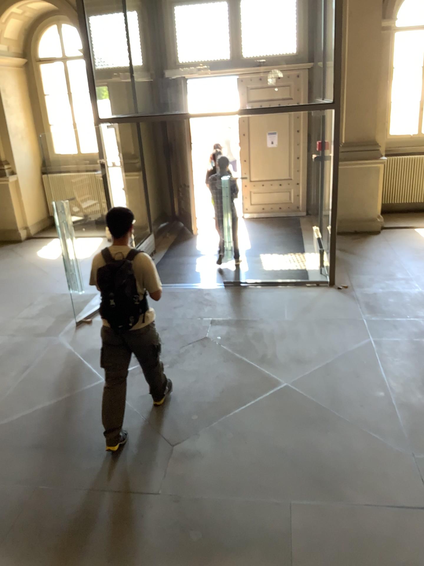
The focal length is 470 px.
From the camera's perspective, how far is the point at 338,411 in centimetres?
396

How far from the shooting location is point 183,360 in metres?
4.98

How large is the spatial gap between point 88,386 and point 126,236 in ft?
5.96

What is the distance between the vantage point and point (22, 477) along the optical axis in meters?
3.47

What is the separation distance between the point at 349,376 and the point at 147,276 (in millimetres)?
2183

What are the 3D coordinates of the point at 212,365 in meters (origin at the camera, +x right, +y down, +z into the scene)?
(0.01, 0.90, 4.84)

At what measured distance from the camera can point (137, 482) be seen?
3.36 m

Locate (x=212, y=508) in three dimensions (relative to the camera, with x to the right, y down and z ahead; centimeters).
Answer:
(1, 152, 311)

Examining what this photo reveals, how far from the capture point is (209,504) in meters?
3.14

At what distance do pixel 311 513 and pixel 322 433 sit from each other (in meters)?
0.79

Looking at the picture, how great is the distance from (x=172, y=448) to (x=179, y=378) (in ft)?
3.41

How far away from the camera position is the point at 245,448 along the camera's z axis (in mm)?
3611

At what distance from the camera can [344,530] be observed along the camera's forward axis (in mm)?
2883

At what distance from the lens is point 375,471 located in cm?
332

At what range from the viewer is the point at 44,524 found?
3.08 m

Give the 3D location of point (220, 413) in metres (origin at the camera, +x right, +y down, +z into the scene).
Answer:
(0.08, 1.17, 4.05)

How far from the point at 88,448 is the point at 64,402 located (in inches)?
29.3
